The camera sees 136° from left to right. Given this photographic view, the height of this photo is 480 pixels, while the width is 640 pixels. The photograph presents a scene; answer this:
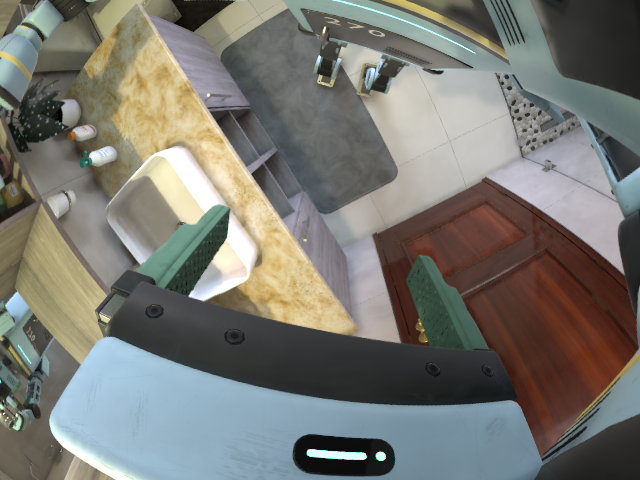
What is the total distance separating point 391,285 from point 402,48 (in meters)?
1.07

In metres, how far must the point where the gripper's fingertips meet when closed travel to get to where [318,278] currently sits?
0.85

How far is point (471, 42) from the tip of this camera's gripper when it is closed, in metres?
0.26

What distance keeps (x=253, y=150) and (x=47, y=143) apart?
903 mm

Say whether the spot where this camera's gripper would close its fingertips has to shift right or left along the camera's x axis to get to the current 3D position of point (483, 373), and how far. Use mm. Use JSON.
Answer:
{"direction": "right", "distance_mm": 45}

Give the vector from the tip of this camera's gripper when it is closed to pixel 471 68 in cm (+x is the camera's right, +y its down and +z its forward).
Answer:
(22.3, -25.9, 14.8)

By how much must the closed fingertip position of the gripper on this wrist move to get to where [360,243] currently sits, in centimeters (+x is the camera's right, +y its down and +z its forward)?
(26.1, 1.9, 159.3)

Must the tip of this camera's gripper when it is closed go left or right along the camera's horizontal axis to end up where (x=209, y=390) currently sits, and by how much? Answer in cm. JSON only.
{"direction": "left", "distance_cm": 2.3}

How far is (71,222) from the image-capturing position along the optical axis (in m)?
0.67

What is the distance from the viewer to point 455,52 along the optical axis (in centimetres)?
26.1

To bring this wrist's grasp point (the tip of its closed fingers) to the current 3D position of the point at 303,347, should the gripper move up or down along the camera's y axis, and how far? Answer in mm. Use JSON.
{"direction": "down", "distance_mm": 21}

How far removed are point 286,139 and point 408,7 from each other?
1398 millimetres

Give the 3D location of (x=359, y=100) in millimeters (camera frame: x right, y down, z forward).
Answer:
(222, -784, 1369)

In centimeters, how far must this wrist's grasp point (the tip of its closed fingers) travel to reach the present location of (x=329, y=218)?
158.1

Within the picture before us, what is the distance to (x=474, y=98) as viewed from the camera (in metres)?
1.31

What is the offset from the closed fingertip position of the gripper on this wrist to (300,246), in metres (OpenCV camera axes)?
(-0.072, 0.020, 0.811)

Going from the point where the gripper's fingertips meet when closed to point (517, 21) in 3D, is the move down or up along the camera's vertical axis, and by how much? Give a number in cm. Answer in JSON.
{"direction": "up", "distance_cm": 9.3}

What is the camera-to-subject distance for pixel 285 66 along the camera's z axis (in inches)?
50.56

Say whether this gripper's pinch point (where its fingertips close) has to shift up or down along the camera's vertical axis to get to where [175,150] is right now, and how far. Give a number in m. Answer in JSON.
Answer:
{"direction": "up", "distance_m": 0.279}

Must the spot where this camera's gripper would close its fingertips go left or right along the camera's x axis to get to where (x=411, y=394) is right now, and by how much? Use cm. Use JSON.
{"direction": "right", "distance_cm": 1.9}
